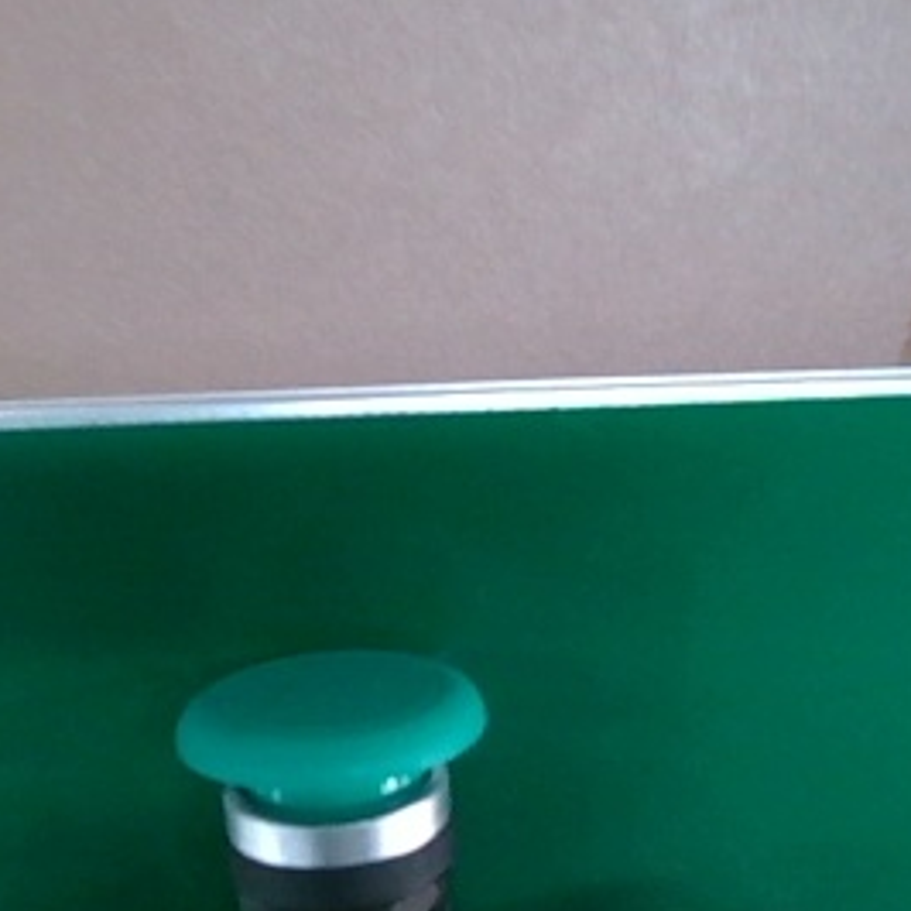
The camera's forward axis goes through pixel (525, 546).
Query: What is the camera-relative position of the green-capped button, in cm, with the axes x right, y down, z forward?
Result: (-2.5, 2.3, 16.8)
